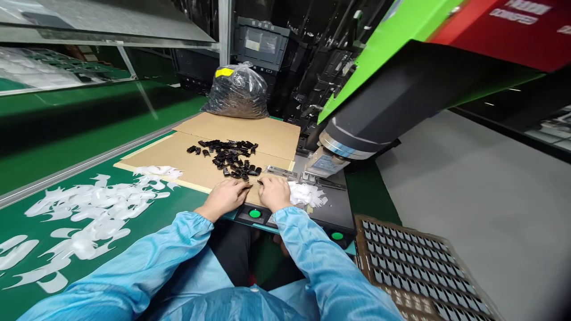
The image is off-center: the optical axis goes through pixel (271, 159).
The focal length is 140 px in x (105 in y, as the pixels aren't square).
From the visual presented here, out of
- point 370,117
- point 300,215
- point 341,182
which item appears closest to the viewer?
point 370,117

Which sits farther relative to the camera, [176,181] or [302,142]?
[302,142]

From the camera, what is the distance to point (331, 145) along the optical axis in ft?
1.16

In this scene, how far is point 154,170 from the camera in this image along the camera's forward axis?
469 millimetres

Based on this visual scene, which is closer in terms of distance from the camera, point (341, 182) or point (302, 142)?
point (341, 182)

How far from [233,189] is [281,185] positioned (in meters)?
0.15

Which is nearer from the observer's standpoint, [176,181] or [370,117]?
[370,117]

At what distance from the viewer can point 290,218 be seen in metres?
0.36

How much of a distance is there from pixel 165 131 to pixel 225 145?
286 millimetres

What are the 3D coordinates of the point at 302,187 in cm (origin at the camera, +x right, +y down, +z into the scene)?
(11.7, 14.3, 54.4)

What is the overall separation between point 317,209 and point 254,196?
0.775 ft

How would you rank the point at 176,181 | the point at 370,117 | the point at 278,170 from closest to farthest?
the point at 370,117, the point at 176,181, the point at 278,170

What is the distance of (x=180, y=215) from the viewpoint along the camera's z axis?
325mm

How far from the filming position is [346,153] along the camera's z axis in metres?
0.35

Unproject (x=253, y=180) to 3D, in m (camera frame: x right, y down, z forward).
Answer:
(-0.067, 0.102, 0.522)

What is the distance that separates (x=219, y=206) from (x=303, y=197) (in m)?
0.29

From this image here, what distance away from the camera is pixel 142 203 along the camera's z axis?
38.7 centimetres

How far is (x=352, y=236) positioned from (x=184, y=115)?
1.75m

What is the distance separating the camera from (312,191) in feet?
1.79

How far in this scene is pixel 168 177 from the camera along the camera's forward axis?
462 mm

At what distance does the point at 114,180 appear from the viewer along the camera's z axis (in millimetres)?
421

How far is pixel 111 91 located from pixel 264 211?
140.7cm

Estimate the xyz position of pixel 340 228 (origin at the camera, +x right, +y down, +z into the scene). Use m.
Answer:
(0.232, 0.318, 0.488)
